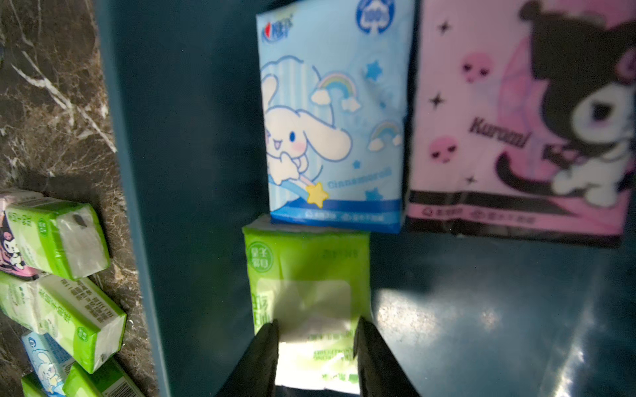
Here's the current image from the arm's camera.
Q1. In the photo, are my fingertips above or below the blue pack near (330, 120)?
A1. below

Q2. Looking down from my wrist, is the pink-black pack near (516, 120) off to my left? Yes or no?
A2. no

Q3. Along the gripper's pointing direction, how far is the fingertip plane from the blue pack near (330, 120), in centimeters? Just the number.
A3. 1.6

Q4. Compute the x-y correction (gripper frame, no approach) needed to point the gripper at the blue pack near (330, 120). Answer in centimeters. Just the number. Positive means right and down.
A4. [0.4, -7.8]

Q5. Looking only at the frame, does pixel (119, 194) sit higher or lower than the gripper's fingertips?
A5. higher

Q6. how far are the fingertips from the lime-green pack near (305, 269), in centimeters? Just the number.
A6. 3.0

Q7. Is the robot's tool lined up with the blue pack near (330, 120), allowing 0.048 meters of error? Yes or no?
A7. no

